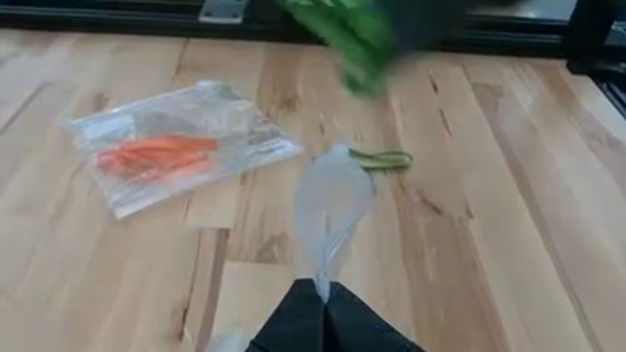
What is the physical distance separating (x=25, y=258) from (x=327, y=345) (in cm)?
30.2

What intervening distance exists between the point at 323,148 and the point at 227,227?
12.8 centimetres

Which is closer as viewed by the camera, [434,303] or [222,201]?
[434,303]

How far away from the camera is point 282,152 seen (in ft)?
1.41

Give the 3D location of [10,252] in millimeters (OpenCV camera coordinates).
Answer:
(-203, 51, 314)

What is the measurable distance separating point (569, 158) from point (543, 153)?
0.02 m

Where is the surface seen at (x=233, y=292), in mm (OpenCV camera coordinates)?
(-50, 73, 306)

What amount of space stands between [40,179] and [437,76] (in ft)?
1.36

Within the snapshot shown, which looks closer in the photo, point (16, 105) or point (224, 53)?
point (16, 105)

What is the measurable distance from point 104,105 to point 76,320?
256mm

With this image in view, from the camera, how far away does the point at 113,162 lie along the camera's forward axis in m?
0.40

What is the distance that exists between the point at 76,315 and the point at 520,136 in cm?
40.8

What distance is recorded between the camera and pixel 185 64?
553mm

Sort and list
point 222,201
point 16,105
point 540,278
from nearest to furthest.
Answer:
point 540,278 < point 222,201 < point 16,105

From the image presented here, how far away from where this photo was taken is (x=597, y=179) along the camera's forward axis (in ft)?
1.44

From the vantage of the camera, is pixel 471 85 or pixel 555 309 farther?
pixel 471 85

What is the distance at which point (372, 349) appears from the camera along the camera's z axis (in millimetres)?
71

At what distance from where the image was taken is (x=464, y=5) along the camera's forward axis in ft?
0.57

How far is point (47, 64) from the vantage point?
0.54m

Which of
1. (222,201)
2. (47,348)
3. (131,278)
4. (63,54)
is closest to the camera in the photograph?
(47,348)

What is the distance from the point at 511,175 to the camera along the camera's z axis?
433 millimetres

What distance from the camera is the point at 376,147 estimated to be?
452mm

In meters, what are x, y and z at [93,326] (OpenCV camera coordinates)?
(-0.128, 0.087, 0.275)
